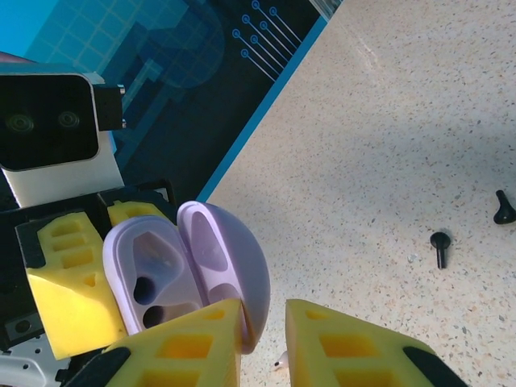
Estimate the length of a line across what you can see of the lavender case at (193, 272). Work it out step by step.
Real span ~ 4.9 cm
Edges: (103, 258), (269, 285)
Span in pixels = sqrt((269 - 103)**2 + (285 - 258)**2) = 168 px
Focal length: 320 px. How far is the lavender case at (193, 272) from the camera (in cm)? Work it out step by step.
Depth = focal length * real span / span in pixels = 320 * 4.9 / 168 = 9.3 cm
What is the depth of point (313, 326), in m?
0.071
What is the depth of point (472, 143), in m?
0.306
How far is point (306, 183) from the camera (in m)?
0.465
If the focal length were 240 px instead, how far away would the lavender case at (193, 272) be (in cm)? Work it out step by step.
Depth = focal length * real span / span in pixels = 240 * 4.9 / 168 = 7.0 cm
